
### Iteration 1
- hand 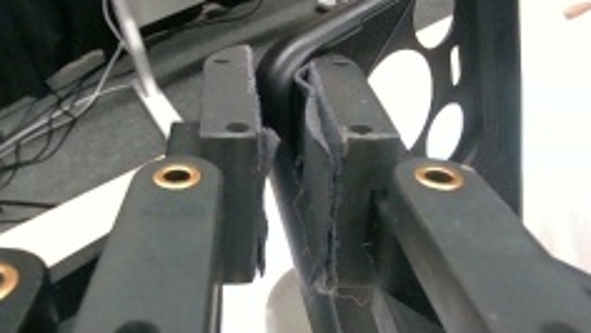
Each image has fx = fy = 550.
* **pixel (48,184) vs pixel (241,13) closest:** Pixel (48,184).
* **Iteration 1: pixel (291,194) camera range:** 0.11 metres.

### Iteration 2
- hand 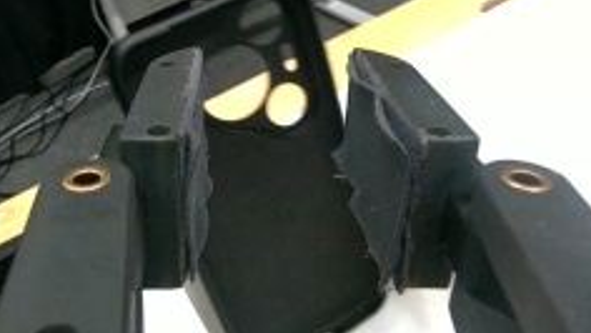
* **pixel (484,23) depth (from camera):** 0.47 metres.
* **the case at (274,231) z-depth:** 0.23 metres.
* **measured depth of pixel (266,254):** 0.23 metres.
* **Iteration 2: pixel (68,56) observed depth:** 2.00 metres.
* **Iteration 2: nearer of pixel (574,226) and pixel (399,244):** Pixel (574,226).
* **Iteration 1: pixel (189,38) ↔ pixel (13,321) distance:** 2.04 metres.
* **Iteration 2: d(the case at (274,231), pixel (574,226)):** 0.16 metres.
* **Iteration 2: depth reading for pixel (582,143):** 0.34 metres.
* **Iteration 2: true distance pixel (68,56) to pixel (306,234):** 2.02 metres.
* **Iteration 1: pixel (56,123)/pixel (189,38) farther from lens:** Pixel (189,38).
